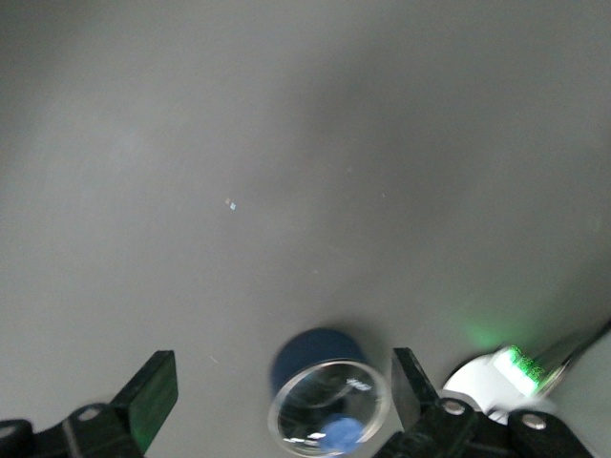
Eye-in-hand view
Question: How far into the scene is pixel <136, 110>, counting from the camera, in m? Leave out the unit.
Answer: 0.42

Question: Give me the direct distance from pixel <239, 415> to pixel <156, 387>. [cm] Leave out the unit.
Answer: 52

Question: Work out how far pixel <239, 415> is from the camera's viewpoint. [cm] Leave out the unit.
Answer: 59

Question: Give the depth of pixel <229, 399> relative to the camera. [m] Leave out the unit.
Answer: 0.58

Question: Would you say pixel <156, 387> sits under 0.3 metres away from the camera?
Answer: yes

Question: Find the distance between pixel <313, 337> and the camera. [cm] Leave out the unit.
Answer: 55

